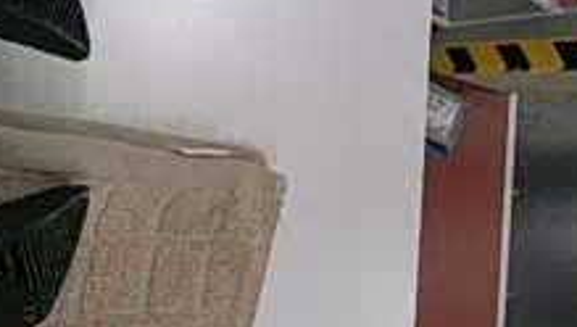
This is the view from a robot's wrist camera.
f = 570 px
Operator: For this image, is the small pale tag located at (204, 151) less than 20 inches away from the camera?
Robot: Yep.
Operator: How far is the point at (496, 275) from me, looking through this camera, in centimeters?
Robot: In camera coordinates, the point at (496, 275) has a depth of 276.2 centimeters.
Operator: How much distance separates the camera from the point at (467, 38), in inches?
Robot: The distance from the camera to the point at (467, 38) is 77.9 inches.
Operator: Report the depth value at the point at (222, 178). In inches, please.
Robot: The distance from the camera to the point at (222, 178) is 10.6 inches.
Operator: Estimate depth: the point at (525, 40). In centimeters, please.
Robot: Looking through the camera, the point at (525, 40) is about 185.2 centimeters away.
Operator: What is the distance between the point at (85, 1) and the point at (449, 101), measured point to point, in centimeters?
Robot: The estimated distance from the point at (449, 101) to the point at (85, 1) is 183.6 centimeters.
